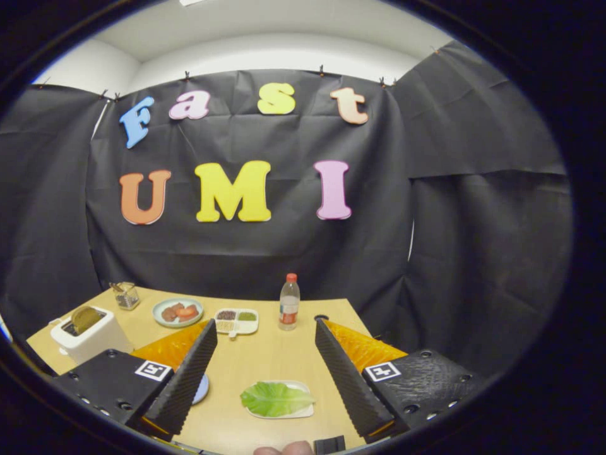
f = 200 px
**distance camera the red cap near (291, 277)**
Somewhere near 57.7 cm.

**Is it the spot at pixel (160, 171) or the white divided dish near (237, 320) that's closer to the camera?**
The white divided dish near (237, 320) is nearer the lens.

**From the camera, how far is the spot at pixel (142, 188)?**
That's 76.7 cm.

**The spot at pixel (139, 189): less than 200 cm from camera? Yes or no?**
yes

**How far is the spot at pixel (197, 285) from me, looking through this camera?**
Roughly 85.9 cm from the viewpoint.

